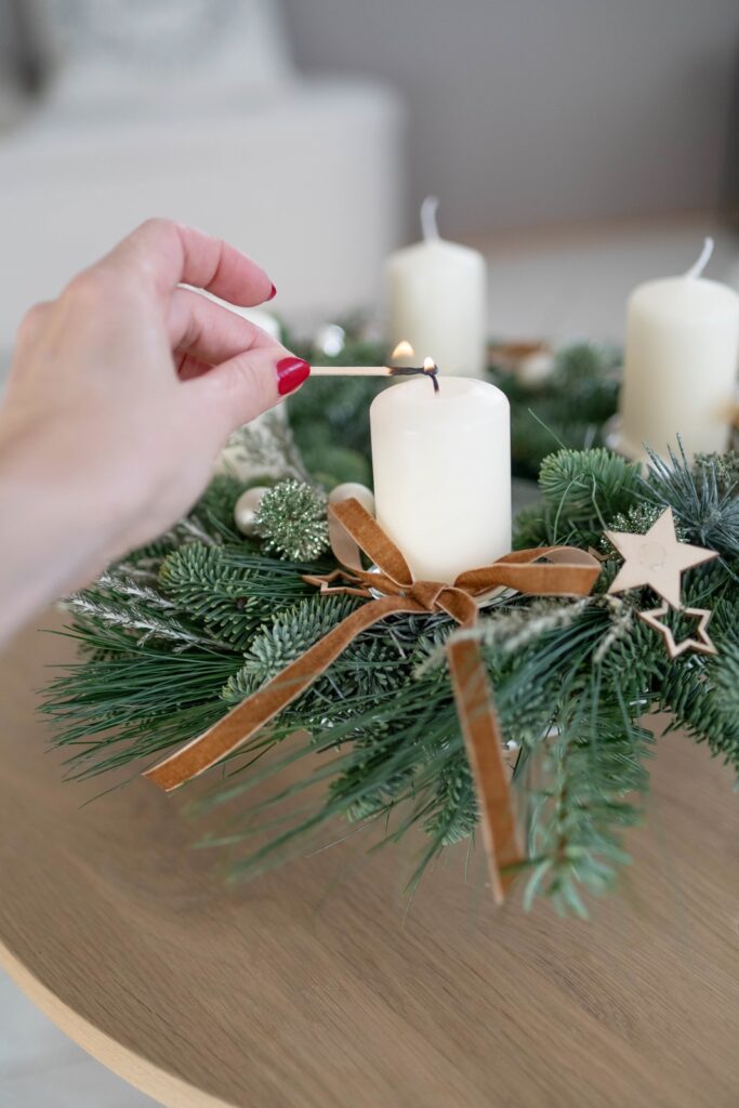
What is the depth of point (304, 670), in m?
0.501
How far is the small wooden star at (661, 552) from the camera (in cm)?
52.1
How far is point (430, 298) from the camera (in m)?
0.947
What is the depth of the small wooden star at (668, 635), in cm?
49.0
